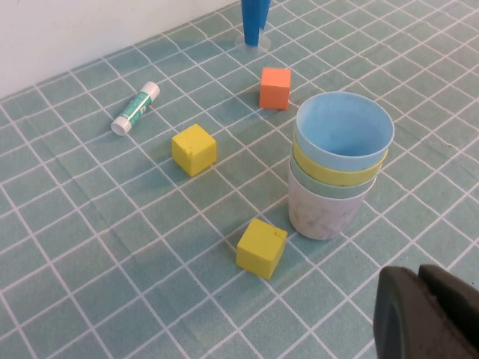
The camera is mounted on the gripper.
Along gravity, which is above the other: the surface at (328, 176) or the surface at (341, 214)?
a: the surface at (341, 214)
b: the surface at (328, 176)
b
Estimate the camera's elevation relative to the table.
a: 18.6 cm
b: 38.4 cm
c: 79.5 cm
b
